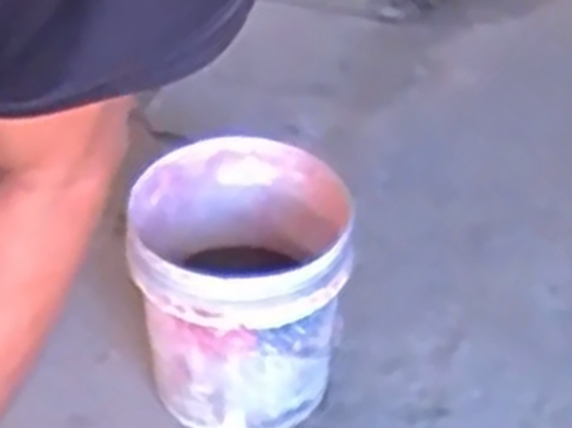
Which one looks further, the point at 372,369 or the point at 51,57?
the point at 372,369

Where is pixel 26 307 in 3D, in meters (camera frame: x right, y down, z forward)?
(-0.113, 0.041, 0.478)

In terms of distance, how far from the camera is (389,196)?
6.401 feet

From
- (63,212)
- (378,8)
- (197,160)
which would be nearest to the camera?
(63,212)

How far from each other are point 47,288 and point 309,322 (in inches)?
35.91

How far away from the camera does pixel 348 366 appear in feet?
5.374

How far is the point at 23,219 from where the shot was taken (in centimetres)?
46.1

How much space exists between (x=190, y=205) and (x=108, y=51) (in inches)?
46.53

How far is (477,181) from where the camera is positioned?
190.9cm

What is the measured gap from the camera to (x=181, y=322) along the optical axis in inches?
53.09

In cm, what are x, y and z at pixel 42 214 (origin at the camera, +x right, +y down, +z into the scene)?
(-10.3, 0.0, 46.4)

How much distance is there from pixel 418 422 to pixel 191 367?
309 mm

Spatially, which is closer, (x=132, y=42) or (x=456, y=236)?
(x=132, y=42)

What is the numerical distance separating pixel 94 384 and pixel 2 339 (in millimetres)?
1136

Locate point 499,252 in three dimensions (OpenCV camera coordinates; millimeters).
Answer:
(340, 62, 1759)

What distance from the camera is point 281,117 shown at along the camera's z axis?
7.128 feet

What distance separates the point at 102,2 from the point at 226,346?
100.8cm

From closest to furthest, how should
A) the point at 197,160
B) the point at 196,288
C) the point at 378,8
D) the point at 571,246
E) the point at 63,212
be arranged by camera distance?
1. the point at 63,212
2. the point at 196,288
3. the point at 197,160
4. the point at 571,246
5. the point at 378,8

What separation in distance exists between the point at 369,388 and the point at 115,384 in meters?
0.364

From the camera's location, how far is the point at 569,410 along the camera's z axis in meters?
1.509

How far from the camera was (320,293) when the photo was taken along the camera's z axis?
134.1cm

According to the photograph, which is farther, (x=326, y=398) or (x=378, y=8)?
(x=378, y=8)

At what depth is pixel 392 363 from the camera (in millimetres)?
1616
